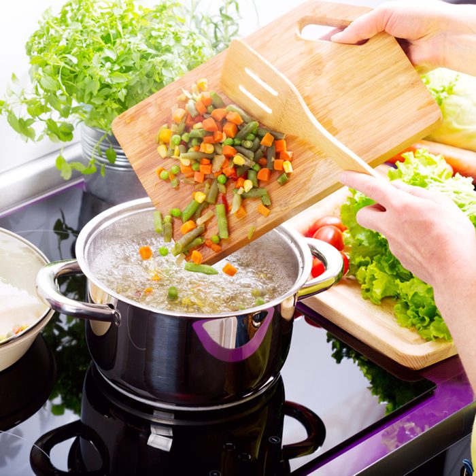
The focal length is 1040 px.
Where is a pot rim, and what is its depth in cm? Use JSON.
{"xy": [141, 207], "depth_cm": 98.7}
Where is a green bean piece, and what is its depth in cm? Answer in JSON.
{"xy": [222, 221], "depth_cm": 95.1}
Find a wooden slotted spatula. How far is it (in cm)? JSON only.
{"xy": [279, 103], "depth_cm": 93.8}
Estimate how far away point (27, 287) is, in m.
0.96
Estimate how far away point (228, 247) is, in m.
0.95
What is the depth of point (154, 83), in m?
1.04
